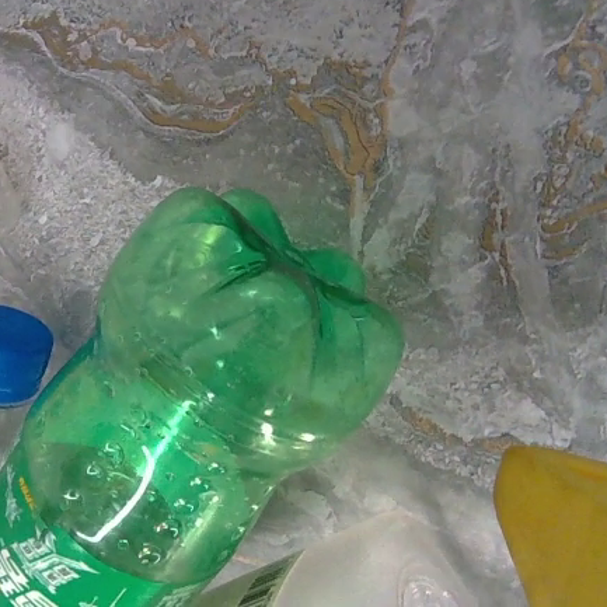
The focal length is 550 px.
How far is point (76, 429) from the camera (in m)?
0.11
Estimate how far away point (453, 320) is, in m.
0.13
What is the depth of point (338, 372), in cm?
10.2
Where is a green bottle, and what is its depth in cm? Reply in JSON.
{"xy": [194, 410], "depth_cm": 10.2}
